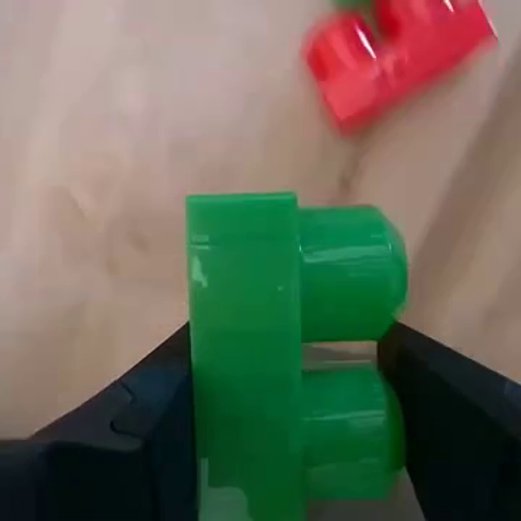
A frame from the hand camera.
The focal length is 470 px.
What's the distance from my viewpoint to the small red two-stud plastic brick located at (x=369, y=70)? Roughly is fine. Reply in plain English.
Maybe 187 mm.

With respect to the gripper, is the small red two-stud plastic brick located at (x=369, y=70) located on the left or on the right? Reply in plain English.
Right, I think.

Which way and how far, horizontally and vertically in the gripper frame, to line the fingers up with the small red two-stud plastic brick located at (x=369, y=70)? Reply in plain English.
Move the gripper 39 mm to the right and 65 mm up.

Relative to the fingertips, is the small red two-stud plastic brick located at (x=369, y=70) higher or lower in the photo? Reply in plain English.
In the photo, the small red two-stud plastic brick located at (x=369, y=70) appears higher than the fingertips.

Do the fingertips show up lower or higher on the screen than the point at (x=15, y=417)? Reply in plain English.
In the frame, the fingertips appear higher than the point at (x=15, y=417).

